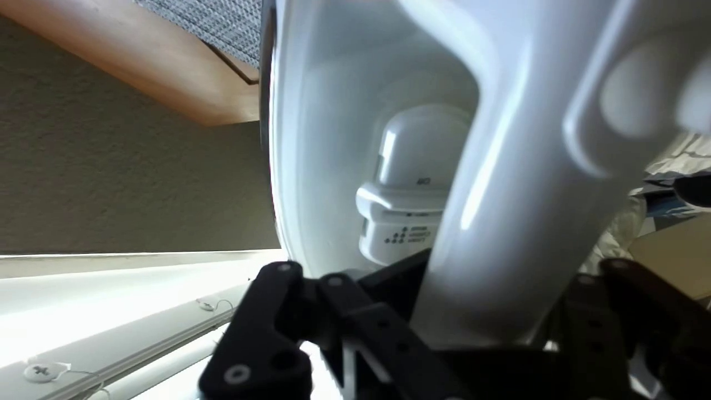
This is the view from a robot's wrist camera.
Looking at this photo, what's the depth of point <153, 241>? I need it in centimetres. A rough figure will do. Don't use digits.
Forty-four centimetres.
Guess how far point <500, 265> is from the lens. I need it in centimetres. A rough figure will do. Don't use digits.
Eleven centimetres.
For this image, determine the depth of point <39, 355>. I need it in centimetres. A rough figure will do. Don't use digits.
Thirty-five centimetres.
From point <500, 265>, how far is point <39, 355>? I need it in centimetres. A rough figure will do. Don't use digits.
Forty-one centimetres.
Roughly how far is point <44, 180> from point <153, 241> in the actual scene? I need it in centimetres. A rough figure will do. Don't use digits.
Sixteen centimetres.
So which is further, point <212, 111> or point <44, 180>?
Point <212, 111>.
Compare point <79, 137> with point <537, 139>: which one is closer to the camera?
Point <537, 139>.
